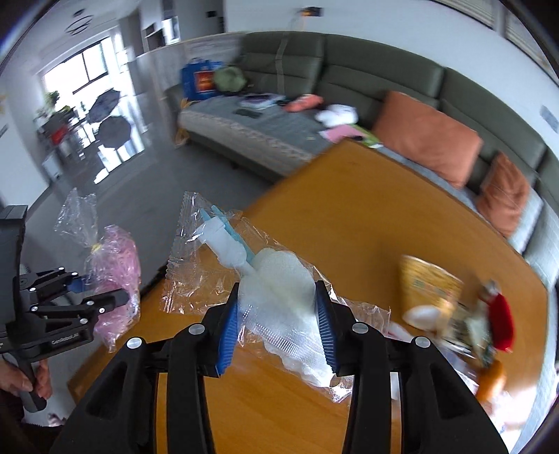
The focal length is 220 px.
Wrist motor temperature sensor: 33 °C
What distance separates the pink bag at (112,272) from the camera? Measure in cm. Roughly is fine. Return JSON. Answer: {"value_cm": 17}
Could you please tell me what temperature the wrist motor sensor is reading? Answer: 33 °C
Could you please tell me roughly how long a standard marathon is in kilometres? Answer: About 42.2 kilometres
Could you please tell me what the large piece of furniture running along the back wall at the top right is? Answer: It is a dark green sofa with a grey seat.
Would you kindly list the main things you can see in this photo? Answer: I can see a wooden table, a sofa with cushions, clear plastic packaging, a pinkish plastic bag, a pile of assorted items, and black gripper parts.
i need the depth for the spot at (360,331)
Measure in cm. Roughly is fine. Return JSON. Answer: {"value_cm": 7}
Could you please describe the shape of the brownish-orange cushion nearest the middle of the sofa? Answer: It is roughly square with soft corners.
